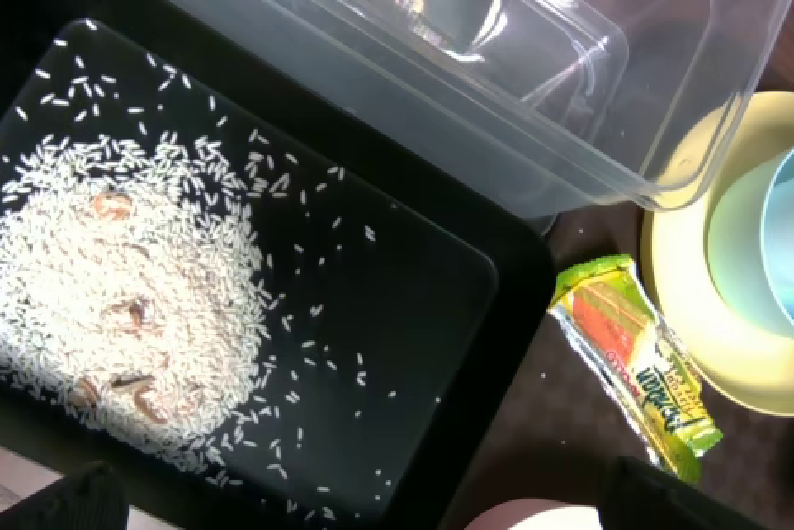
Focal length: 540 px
[request] left or right to line up w/ the snack wrapper?
[reply] right
[request] Report the distance the snack wrapper lies ahead of the fingertips along the gripper's heading.
[reply] roughly 0.186 metres
[request] How far is the black tray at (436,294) beyond where the jaws currently end, along the gripper axis?
[reply] roughly 0.183 metres
